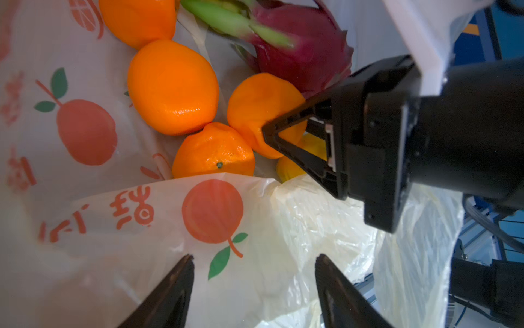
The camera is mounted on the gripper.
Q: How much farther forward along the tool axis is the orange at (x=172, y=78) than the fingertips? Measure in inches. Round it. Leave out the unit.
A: 4
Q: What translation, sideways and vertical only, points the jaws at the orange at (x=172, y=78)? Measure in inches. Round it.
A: 3 left, 3 up
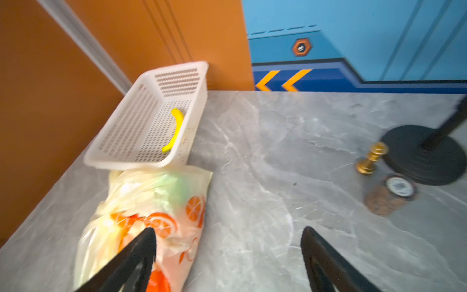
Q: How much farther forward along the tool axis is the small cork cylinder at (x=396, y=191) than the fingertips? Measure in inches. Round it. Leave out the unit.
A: 5
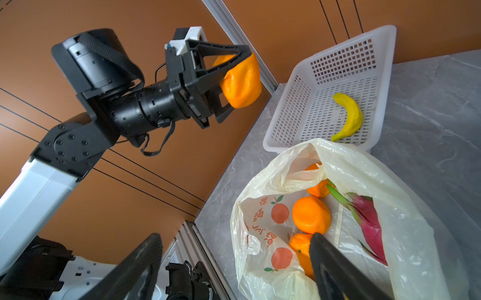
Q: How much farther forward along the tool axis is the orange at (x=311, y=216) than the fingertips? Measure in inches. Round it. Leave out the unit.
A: 7
